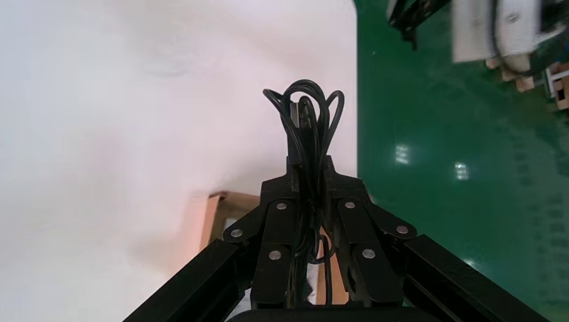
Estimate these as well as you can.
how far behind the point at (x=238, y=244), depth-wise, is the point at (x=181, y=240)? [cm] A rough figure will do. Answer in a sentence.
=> The depth gap between the point at (x=238, y=244) and the farther point at (x=181, y=240) is 24 centimeters.
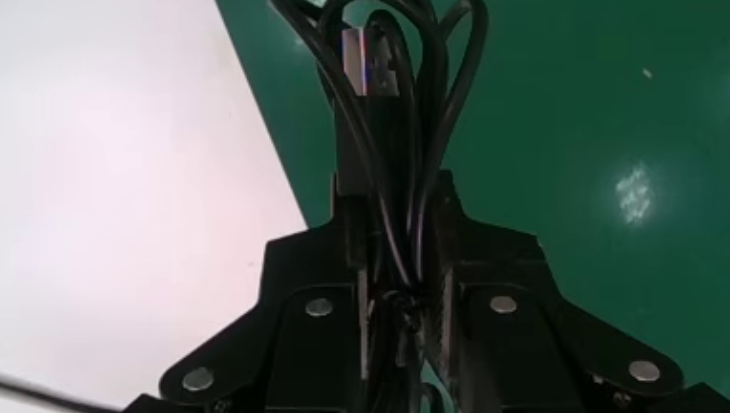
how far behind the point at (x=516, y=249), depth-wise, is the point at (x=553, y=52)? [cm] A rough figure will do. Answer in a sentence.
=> The depth gap between the point at (x=516, y=249) and the farther point at (x=553, y=52) is 46 centimeters.
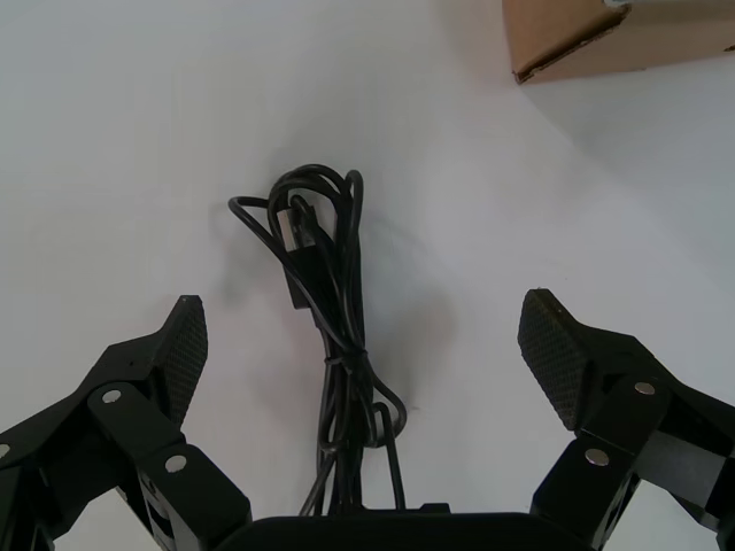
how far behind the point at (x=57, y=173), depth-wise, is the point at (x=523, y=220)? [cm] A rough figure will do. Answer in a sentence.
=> The depth gap between the point at (x=57, y=173) and the farther point at (x=523, y=220) is 5 centimeters.
